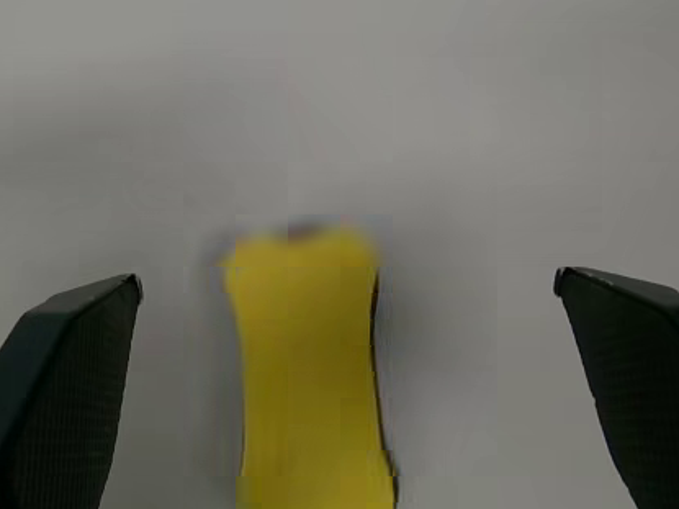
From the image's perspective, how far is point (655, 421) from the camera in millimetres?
82

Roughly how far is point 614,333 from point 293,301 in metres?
0.089

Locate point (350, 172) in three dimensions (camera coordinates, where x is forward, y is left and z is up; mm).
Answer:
(185, -3, 23)

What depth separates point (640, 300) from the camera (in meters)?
0.083

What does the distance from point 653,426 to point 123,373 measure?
0.072 metres

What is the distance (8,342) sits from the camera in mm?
69

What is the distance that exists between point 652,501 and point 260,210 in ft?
0.401

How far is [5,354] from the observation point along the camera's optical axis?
67 mm

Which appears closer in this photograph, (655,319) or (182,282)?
(655,319)

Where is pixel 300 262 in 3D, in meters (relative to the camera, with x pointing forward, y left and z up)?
(0.168, 0.010, -0.002)

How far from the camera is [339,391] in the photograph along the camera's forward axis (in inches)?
6.31

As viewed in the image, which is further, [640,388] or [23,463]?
[640,388]

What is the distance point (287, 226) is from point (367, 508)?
7.5cm

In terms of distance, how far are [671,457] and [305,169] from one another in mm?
127

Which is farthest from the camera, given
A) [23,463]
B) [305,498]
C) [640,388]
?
[305,498]

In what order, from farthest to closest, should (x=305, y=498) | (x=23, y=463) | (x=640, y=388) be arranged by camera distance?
1. (x=305, y=498)
2. (x=640, y=388)
3. (x=23, y=463)

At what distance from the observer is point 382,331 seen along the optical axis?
0.173m

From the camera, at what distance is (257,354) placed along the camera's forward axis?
0.526ft

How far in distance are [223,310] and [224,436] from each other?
3.2 centimetres

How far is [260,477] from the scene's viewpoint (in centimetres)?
15.3

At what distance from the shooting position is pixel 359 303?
0.546 ft

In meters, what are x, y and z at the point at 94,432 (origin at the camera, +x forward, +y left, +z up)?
(0.079, 0.031, -0.022)

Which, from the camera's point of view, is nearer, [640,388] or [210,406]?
[640,388]
